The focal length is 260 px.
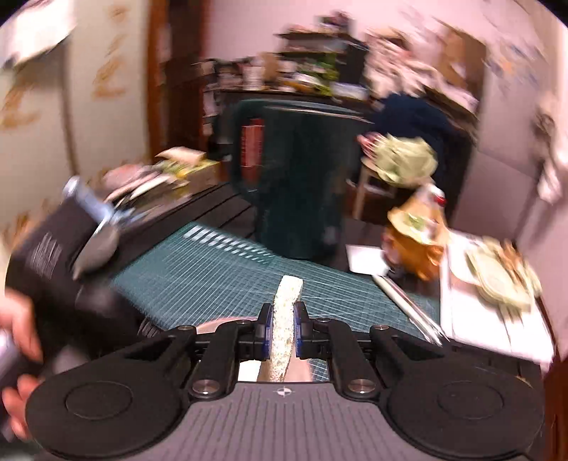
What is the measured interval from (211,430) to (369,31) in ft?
6.899

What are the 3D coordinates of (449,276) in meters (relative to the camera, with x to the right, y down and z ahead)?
(0.276, 0.048, 0.377)

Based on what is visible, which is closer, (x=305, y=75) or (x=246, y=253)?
(x=246, y=253)

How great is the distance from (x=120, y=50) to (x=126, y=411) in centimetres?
198.8

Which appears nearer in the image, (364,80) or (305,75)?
(364,80)

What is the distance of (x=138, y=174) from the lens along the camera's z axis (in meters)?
0.460

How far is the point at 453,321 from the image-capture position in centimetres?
29.7

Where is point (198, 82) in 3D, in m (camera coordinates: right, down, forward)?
(-0.736, -1.416, 1.853)

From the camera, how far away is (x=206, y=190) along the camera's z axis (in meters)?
0.595

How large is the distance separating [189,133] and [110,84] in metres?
1.030

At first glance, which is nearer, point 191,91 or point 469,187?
point 469,187

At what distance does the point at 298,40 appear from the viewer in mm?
1684

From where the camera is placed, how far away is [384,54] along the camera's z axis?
1.226 m

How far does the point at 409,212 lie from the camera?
36.7 cm

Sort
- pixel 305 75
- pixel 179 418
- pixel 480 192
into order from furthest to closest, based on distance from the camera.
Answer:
pixel 305 75 > pixel 480 192 > pixel 179 418

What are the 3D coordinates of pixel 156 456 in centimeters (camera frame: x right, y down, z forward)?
(-2.3, 3.7, 3.2)

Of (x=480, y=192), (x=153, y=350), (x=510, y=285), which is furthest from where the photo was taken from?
(x=480, y=192)

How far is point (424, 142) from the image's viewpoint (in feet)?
3.463

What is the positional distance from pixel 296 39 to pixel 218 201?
1.993 m

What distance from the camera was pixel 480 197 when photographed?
1.279 meters

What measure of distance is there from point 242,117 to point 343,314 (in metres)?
0.316

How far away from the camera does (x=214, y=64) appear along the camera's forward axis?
188.5cm

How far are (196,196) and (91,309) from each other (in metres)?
0.493
